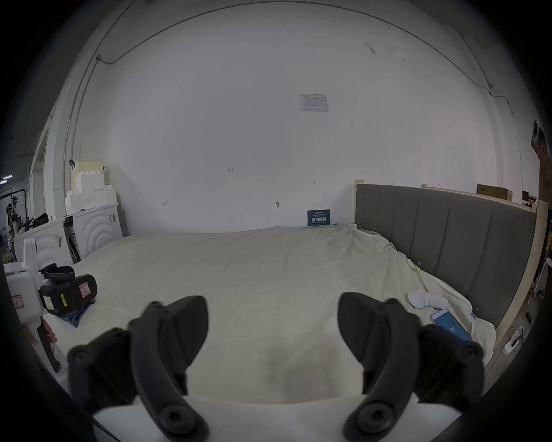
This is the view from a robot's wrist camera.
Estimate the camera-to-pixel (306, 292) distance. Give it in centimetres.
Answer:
~46.3 centimeters.
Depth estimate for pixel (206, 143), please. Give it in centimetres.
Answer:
~110.5 centimeters.
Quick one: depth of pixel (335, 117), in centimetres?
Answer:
~104.9 centimeters.
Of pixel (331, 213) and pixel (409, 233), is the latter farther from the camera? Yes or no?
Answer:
No.
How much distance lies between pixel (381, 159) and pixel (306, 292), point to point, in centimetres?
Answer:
~124.7 centimeters.
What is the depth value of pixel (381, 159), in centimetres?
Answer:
~111.1 centimeters.
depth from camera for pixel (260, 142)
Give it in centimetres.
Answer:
~110.6 centimeters.
